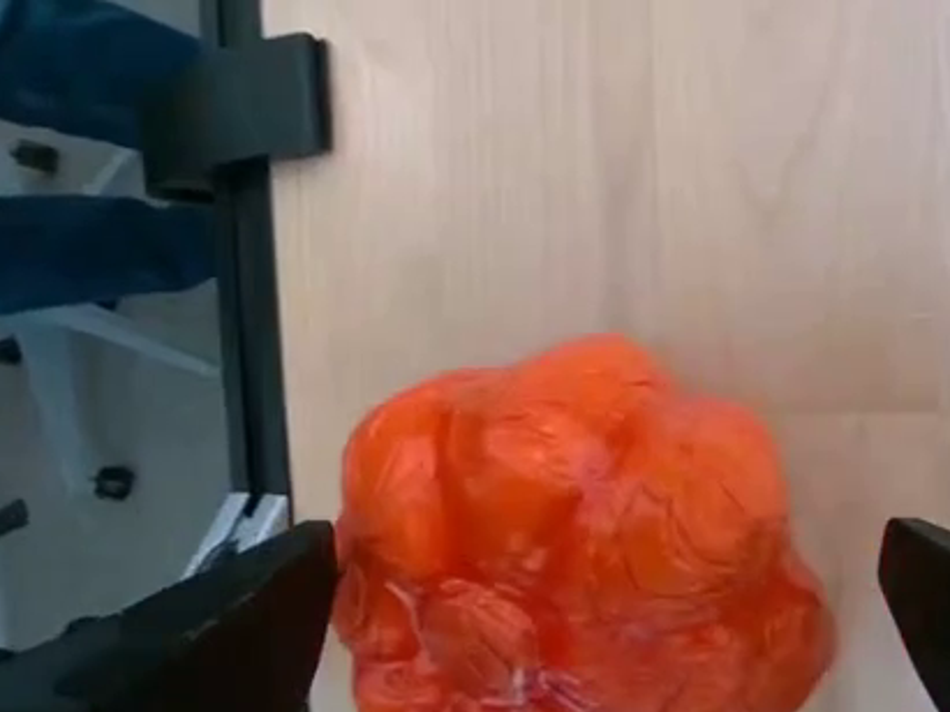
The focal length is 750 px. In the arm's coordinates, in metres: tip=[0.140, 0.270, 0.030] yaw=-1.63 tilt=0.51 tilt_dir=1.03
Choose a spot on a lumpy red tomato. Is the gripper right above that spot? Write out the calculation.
Lumpy red tomato: at (567, 463)
Spot straight below the gripper: (606, 547)
Error right in the picture ≈ -0.002 m
Error up in the picture ≈ 0.014 m
Picture right, in the arm's axes = (cos(yaw), sin(yaw)) = (cos(-1.63), sin(-1.63)) = (-0.059, -0.998)
Picture up, in the arm's axes = (-sin(yaw), cos(yaw)) = (0.998, -0.059)
Move = error right · picture right + error up · picture up = -0.002 · (-0.059, -0.998) + 0.014 · (0.998, -0.059) = (0.014, 0.001) m
Goal = tip + move = (0.140, 0.270) + (0.014, 0.001) = (0.154, 0.271) m
Length of the move = √(0.014² + 0.001²) = 0.014 m
Lined up (within 0.02 m)? 0.014 < 0.02, so yes
